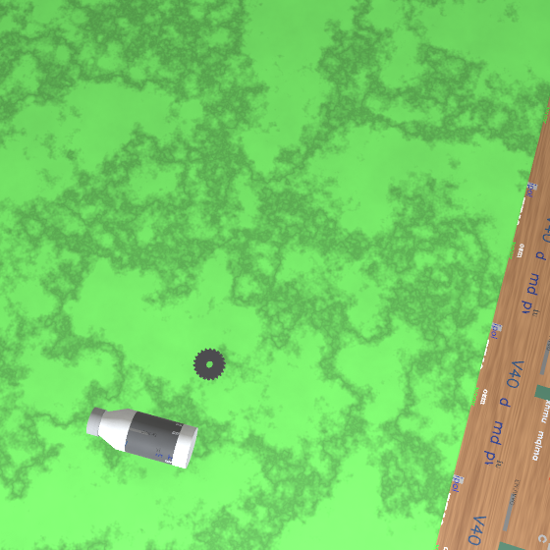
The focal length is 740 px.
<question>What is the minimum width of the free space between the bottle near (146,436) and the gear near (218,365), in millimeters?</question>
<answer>54 mm</answer>
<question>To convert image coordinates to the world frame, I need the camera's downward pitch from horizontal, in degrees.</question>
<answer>79 deg</answer>
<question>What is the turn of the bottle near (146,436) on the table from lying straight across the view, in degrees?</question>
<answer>15 deg</answer>
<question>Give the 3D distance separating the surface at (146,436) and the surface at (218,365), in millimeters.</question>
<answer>112 mm</answer>
